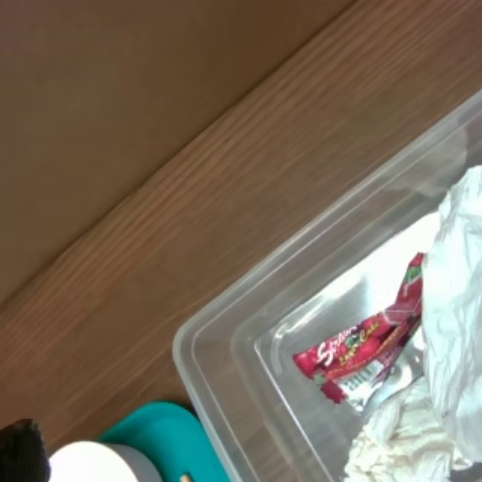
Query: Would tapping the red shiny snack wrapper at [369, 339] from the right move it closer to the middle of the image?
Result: yes
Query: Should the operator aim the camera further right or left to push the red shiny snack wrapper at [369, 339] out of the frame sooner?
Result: left
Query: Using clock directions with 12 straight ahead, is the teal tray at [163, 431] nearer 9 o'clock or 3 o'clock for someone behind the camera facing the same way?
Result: 9 o'clock
